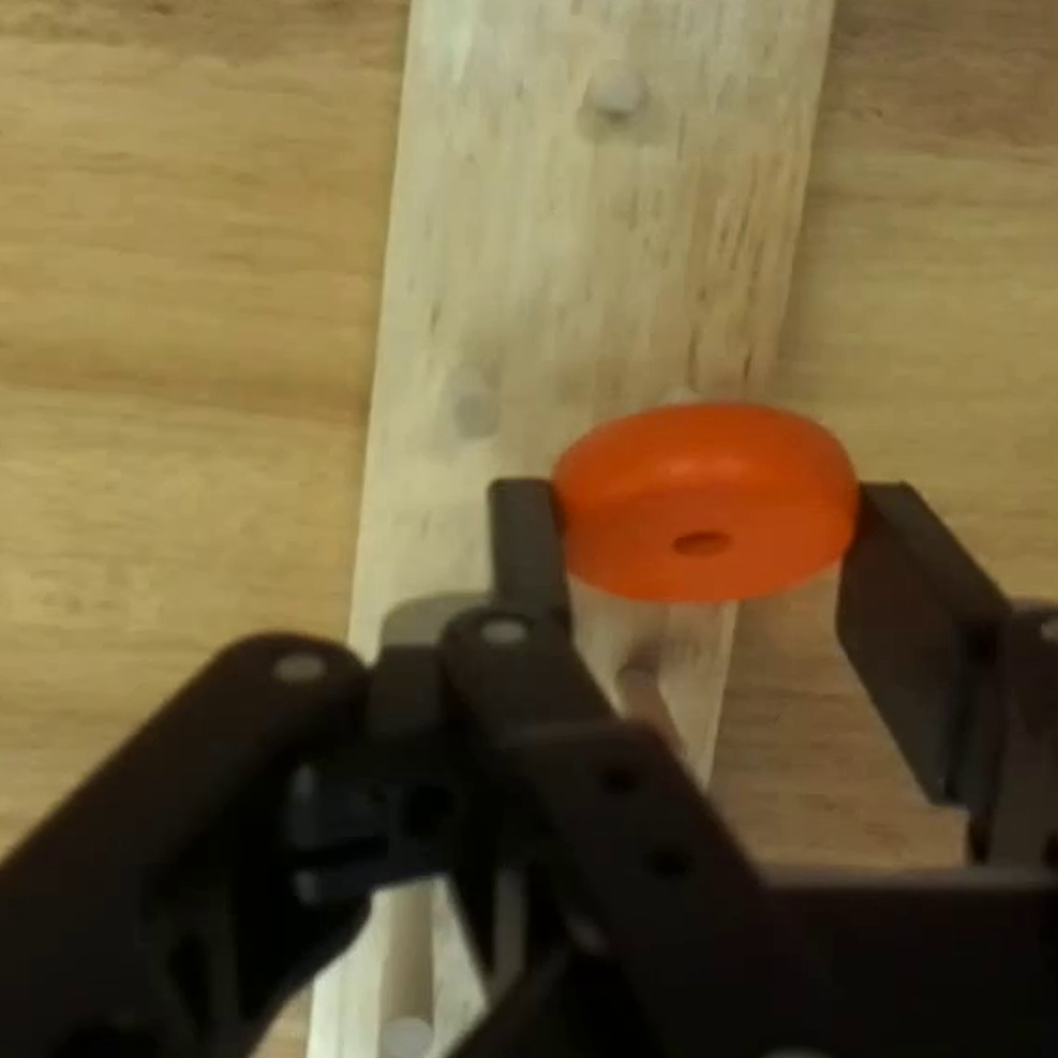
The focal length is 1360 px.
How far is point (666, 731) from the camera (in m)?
0.194
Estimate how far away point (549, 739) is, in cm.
10.2
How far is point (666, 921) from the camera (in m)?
0.082
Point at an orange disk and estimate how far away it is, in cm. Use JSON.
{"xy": [707, 491], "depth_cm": 15.4}
